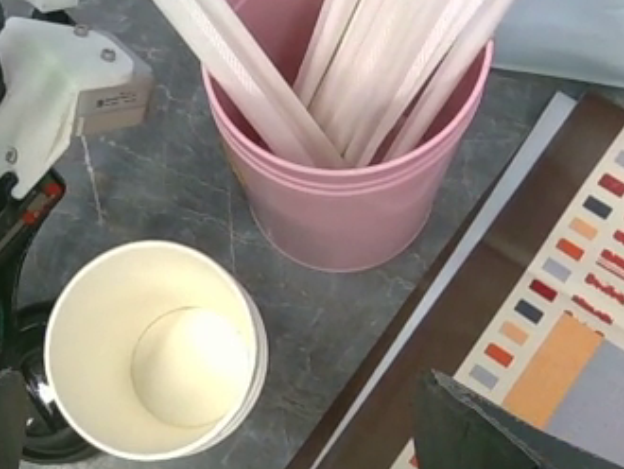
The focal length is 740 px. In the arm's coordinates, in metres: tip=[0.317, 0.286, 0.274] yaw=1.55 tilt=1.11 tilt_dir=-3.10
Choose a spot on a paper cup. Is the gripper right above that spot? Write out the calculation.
Paper cup: at (157, 347)
Going straight down, the gripper lands at: (286, 440)
Gap right in the image ≈ -0.063 m
Gap up in the image ≈ 0.047 m
Image right, in the arm's axes = (cos(yaw), sin(yaw)) = (cos(1.55), sin(1.55)) = (0.021, 1.000)
Image up, in the arm's axes = (-sin(yaw), cos(yaw)) = (-1.000, 0.021)
Move = gap right × image right + gap up × image up = -0.063 × (0.021, 1.000) + 0.047 × (-1.000, 0.021) = (-0.048, -0.062) m
Target = tip + move = (0.317, 0.286) + (-0.048, -0.062) = (0.269, 0.224) m
Length of the move = √((-0.048)² + (-0.062)²) = 0.078 m
Lined up (within 0.02 m)? 0.078 ≥ 0.02, so no
